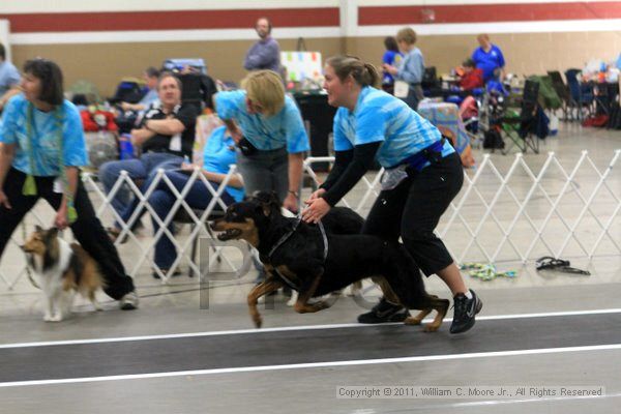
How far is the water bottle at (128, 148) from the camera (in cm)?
1820.6
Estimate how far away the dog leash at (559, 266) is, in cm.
1125.4
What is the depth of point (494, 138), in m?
23.20
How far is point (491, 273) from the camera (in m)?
11.10
